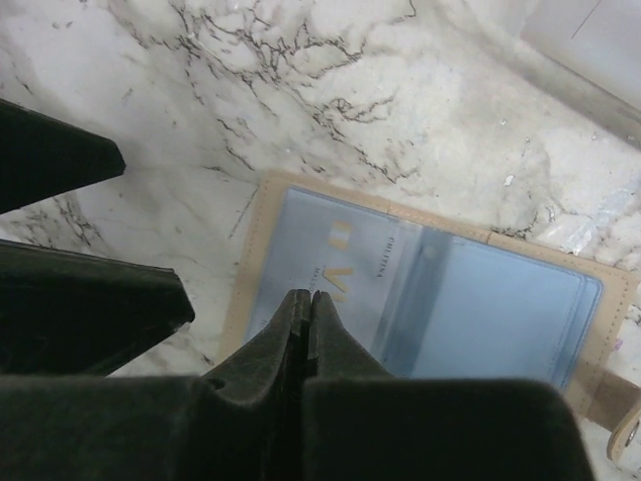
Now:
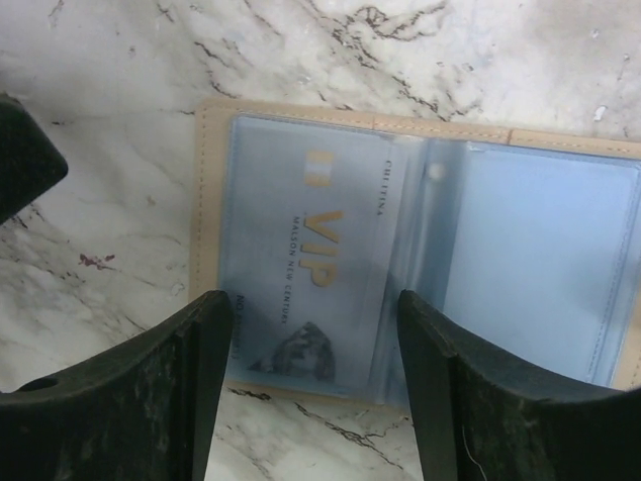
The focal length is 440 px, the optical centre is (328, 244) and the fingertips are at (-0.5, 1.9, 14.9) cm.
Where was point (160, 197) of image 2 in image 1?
[185, 228]
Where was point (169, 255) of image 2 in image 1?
[186, 270]
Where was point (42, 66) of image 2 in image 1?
[115, 132]
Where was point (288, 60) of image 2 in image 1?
[281, 133]
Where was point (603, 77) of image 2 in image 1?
[510, 153]
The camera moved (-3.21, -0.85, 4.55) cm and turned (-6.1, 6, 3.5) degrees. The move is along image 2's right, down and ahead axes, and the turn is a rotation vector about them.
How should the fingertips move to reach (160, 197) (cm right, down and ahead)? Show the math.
In image 1: (185, 228)
Lens distortion: small
Corrected for the turn = (185, 228) rotated by (6.1, -6, -3.5) degrees = (128, 190)
Disparity in x = 128 - 160 = -32 px
Pixels from centre = 128 - 328 = -200 px
Depth = (focal length × move right - pixels from centre × move ahead) / disparity = (440 × (-3.21) - (-200) × 4.55) / (-32) = (-1412.4 - (-910)) / (-32) = -502.4 / (-32) = 15.7 cm
Right of the camera = (x - centre x) × depth / focal length = (160 - 328) × 15.7 / 440 = -6.0 cm
Down from the camera = (y - centre y) × depth / focal length = (197 - 244) × 15.7 / 440 = -1.7 cm
Offset = (right, down, depth) - fingertips = (-6.0, -1.7, 15.7) - (-0.5, 1.9, 14.9) = (-5.5, -3.6, 0.8) cm
Between the fingers? no
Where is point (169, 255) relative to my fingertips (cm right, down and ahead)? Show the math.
In image 1: (186, 270)
Lens distortion: small
Corrected for the turn = (186, 270) rotated by (6.1, -6, -3.5) degrees = (134, 234)
Disparity in x = 134 - 169 = -35 px
Pixels from centre = 134 - 328 = -194 px
Depth = (focal length × move right - pixels from centre × move ahead) / disparity = (440 × (-3.21) - (-194) × 4.55) / (-35) = (-1412.4 - (-882.7)) / (-35) = -529.7 / (-35) = 15.1 cm
Right of the camera = (x - centre x) × depth / focal length = (169 - 328) × 15.1 / 440 = -5.5 cm
Down from the camera = (y - centre y) × depth / focal length = (255 - 244) × 15.1 / 440 = 0.4 cm
Offset = (right, down, depth) - fingertips = (-5.5, 0.4, 15.1) - (-0.5, 1.9, 14.9) = (-5.0, -1.5, 0.2) cm
Between the fingers? maybe
